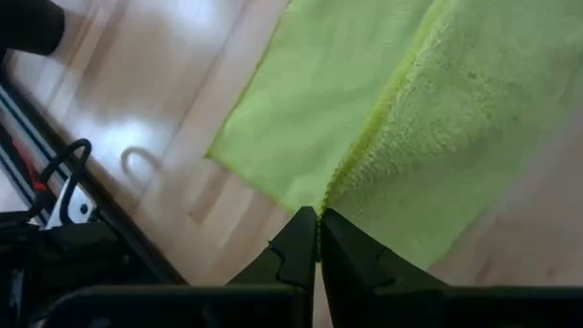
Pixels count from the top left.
the point at x=476, y=182 camera range: 17.2 cm
the point at x=23, y=169 camera distance: 35.8 cm
the point at x=499, y=172 distance to camera: 17.1 cm
closer: the point at x=193, y=29 or the point at x=301, y=265: the point at x=301, y=265
measured depth of the point at x=143, y=170: 29.2 cm
line length the point at x=301, y=265 to the point at x=476, y=182: 14.5 cm
the point at x=553, y=92 distance to camera: 16.3 cm
estimated 3D distance, the point at x=553, y=92 to the point at x=499, y=172: 4.8 cm
